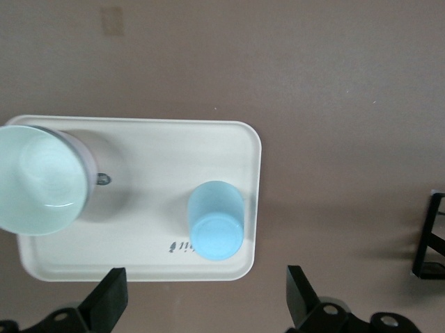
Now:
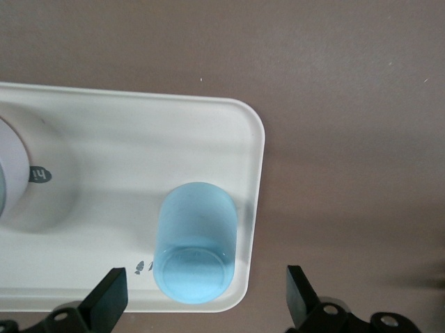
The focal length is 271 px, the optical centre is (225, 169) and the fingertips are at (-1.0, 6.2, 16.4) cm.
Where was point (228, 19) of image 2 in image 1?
[232, 68]
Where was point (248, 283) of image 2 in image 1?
[254, 257]
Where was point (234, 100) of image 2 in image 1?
[238, 122]
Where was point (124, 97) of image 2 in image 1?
[162, 123]
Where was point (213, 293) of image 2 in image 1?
[230, 251]
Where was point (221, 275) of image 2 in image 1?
[235, 236]
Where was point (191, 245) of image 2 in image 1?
[214, 217]
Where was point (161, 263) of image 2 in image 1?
[194, 232]
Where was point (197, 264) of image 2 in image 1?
[218, 230]
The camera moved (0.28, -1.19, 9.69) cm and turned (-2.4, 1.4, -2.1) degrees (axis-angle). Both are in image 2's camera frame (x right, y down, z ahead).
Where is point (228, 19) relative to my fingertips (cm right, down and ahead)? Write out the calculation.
In image 1: (232, 68)
Lens distortion: small
With the camera's turn undone = (232, 68) rotated by (2.4, -1.4, 2.1) degrees = (229, 55)
Shift in y = 55 - 19 = 36 px
Pixels from centre = 55 - 169 = -114 px
Depth = (focal length · move down - pixels from centre · move ahead) / shift = (271 · (-1.19) - (-114) · 9.69) / 36 = (-322.49 - (-1104.66)) / 36 = 782.17 / 36 = 21.7 cm
Right of the camera ≈ 0.2 cm
Down from the camera ≈ -12.2 cm
Offset = (right, down, depth) - fingertips = (0.2, -12.2, 21.7) - (-1.0, 6.2, 16.4) = (1.2, -18.4, 5.3) cm
Would the fingertips close on that exact spot? no
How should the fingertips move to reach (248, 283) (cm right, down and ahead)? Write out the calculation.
In image 1: (254, 257)
Lens distortion: small
With the camera's turn undone = (254, 257) rotated by (2.4, -1.4, 2.1) degrees = (244, 245)
Shift in y = 245 - 283 = -38 px
Pixels from centre = 245 - 169 = 76 px
Depth = (focal length · move down - pixels from centre · move ahead) / shift = (271 · (-1.19) - 76 · 9.69) / (-38) = (-322.49 - 736.44) / (-38) = -1058.93 / (-38) = 27.9 cm
Right of the camera = (x - centre x) · depth / focal length = (248 - 225) · 27.9 / 271 = 2.4 cm
Down from the camera = (y - centre y) · depth / focal length = (283 - 169) · 27.9 / 271 = 11.7 cm
Offset = (right, down, depth) - fingertips = (2.4, 11.7, 27.9) - (-1.0, 6.2, 16.4) = (3.4, 5.5, 11.5) cm
Would the fingertips close on that exact spot? no
